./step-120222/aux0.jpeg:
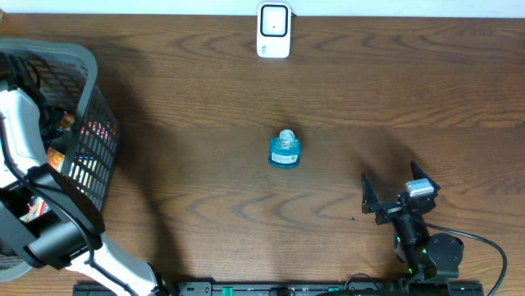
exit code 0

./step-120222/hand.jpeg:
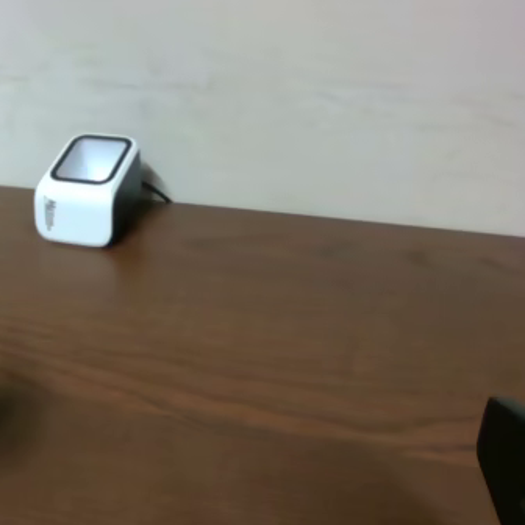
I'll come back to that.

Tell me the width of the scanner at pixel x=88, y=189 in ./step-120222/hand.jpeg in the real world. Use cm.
11.6cm
